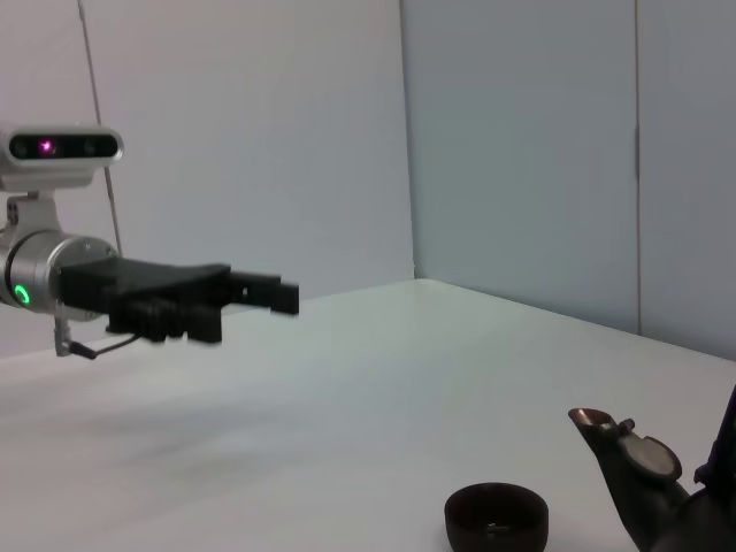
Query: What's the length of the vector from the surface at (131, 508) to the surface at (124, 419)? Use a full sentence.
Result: A straight line from the surface at (131, 508) to the surface at (124, 419) would be 15 cm long.
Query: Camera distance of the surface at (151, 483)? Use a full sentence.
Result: The camera is separated from the surface at (151, 483) by 46 cm.
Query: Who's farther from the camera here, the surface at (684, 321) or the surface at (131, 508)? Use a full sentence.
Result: From the camera's viewpoint, the farther of the surface at (684, 321) and the surface at (131, 508) is the surface at (684, 321).
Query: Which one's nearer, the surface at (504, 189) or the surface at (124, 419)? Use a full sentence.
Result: Of the surface at (504, 189) and the surface at (124, 419), the one in front from the camera's view is the surface at (124, 419).
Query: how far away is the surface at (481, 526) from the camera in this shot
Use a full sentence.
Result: Looking through the camera, the surface at (481, 526) is about 38 cm away.
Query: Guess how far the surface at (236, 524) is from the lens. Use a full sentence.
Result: The photo places the surface at (236, 524) at a depth of 41 cm.
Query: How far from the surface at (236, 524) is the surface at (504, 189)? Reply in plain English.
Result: Straight-line distance, the surface at (504, 189) to the surface at (236, 524): 54 cm.
